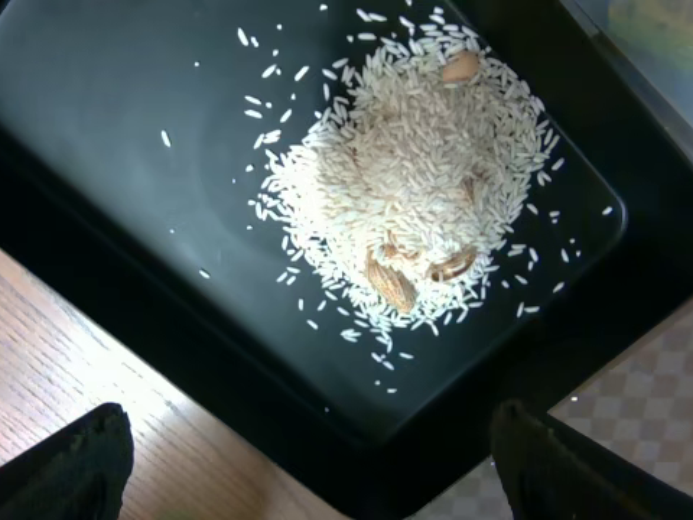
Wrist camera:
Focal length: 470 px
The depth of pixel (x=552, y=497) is 7 centimeters.
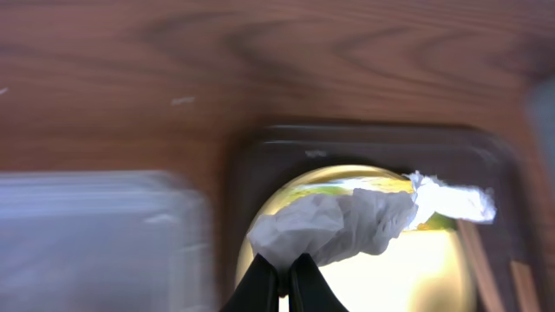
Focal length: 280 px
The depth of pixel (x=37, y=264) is 21 centimeters.
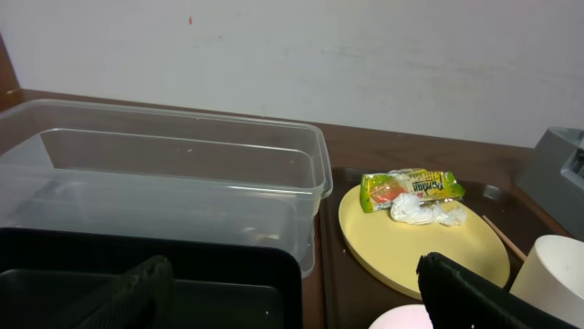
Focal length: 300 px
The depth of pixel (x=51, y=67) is 55 centimeters.
